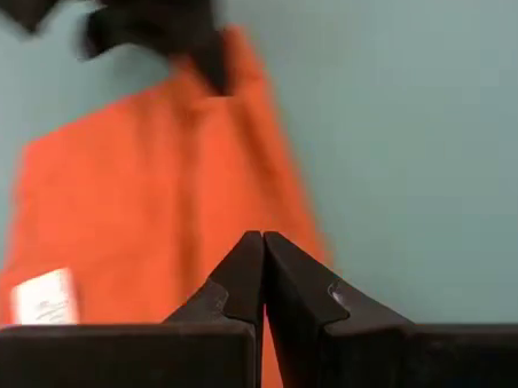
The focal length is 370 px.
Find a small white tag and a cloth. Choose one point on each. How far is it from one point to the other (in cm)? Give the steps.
Small white tag: pixel (36, 311), depth ≈ 23.4 cm
Cloth: pixel (163, 175), depth ≈ 25.5 cm
Difference in the image plane ≈ 11.7 cm
Depth difference = 25.5 − 23.4 = 2.1 cm
Total distance = √(difference in the image plane² + depth difference²) = √(11.7² + 2.1²) = 11.9 cm
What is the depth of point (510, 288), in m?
0.16
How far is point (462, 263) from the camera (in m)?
0.17
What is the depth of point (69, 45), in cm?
37.5
